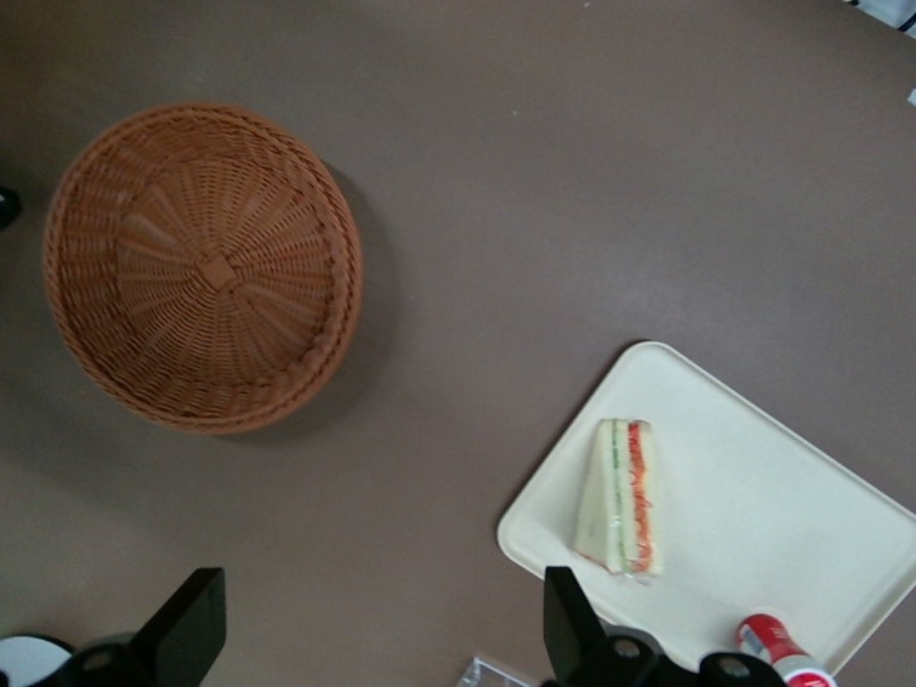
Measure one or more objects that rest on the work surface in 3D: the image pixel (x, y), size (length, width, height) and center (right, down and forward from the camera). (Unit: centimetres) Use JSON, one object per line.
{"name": "brown wicker basket", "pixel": [203, 265], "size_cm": [28.2, 28.0, 5.6], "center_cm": [-22.8, -6.5, 52.2]}

